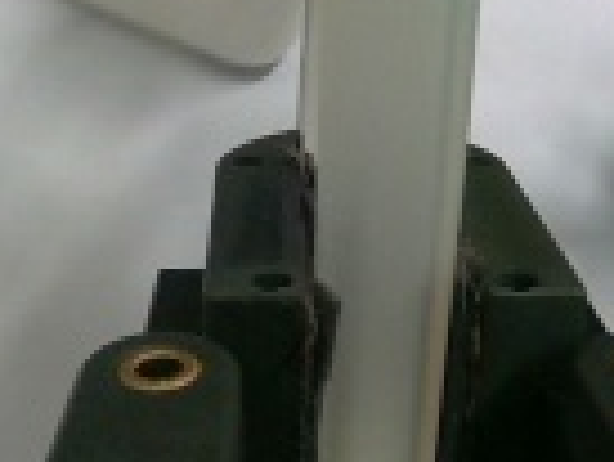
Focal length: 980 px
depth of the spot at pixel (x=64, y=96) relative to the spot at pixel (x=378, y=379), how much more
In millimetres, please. Just about 220 mm.
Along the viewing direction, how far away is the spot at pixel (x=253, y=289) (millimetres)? The camera is 81 mm from the spot at pixel (x=253, y=289).
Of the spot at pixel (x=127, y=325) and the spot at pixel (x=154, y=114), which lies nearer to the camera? The spot at pixel (x=127, y=325), by the look of it.
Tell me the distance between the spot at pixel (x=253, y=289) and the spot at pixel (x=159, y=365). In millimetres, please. Approximately 10 mm.
